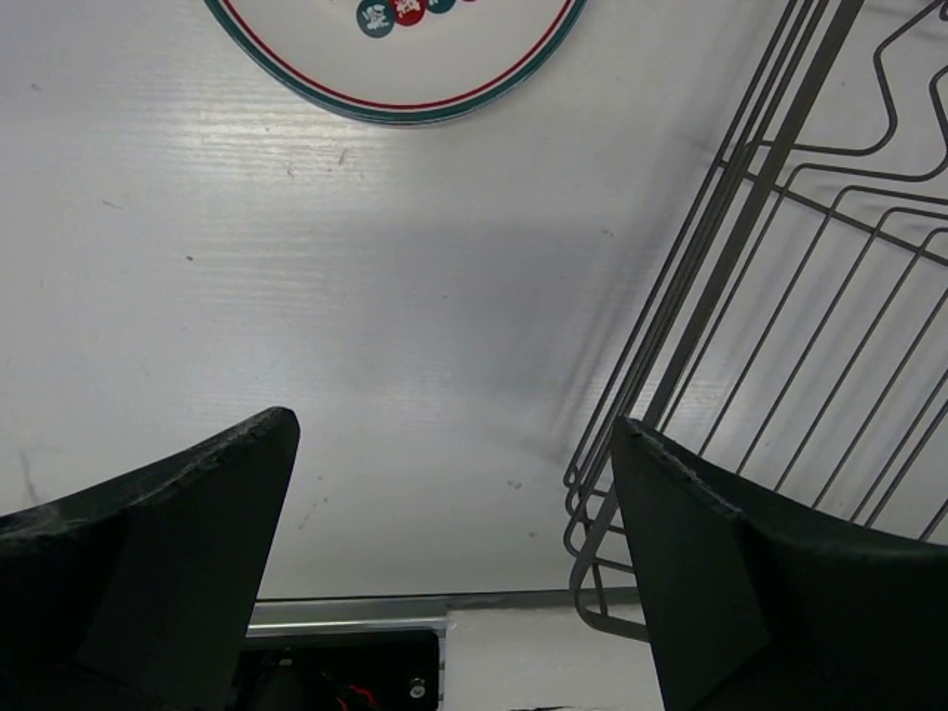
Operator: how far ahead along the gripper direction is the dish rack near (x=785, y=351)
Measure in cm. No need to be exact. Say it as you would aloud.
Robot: Fourteen centimetres
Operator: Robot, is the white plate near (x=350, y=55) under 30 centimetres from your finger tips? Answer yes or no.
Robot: Yes
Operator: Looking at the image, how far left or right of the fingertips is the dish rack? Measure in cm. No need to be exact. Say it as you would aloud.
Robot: Nineteen centimetres to the right
